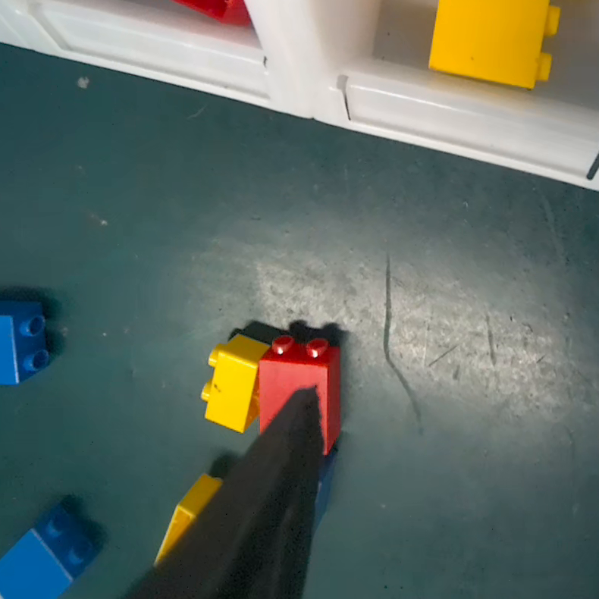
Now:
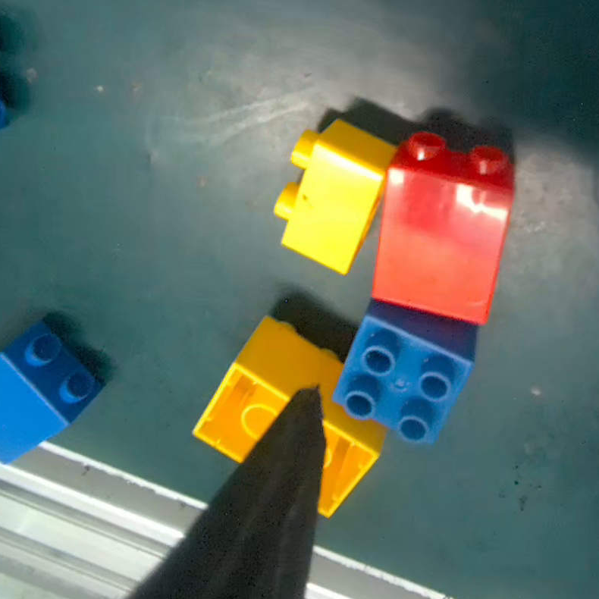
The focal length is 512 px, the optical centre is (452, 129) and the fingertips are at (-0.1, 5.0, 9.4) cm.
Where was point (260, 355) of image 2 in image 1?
[194, 499]
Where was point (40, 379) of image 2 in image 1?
[56, 546]
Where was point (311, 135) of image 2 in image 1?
[219, 346]
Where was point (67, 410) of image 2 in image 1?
[73, 570]
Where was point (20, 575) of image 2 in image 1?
out of view
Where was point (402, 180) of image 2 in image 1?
[266, 366]
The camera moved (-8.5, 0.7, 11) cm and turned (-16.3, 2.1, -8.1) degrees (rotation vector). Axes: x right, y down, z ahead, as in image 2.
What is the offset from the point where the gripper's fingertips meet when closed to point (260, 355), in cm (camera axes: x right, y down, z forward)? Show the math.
Same point in image 1: (194, 499)
Lens distortion: small
Without the rotation = (194, 499) rotated by (16.3, -2.1, 8.1) degrees = (172, 281)
Shift in x = 172 - 260 = -88 px
Pixels from centre = 172 - 452 = -280 px
Depth = (focal length · move right - pixels from centre · move ahead) / shift = (512 · (-8.5) - (-280) · 11) / (-88) = (-4352 - (-3080)) / (-88) = -1272 / (-88) = 14.5 cm
Right of the camera ≈ -5.4 cm
Down from the camera ≈ 6.0 cm
From the fingertips = (right, down, depth) - fingertips = (-5.4, 6.0, 14.5) - (-0.1, 5.0, 9.4) = (-5.3, 1.0, 5.1) cm
Between the fingers? no
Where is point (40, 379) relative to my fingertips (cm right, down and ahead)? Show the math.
Same point in image 1: (56, 546)
Lens distortion: small, but non-square pixels can throw off triangulation
Estimated depth ≈ 16.9 cm
Right of the camera ≈ -13.6 cm
Down from the camera ≈ 7.8 cm
From the fingertips = (right, down, depth) - fingertips = (-13.6, 7.8, 16.9) - (-0.1, 5.0, 9.4) = (-13.5, 2.8, 7.5) cm
Between the fingers? no
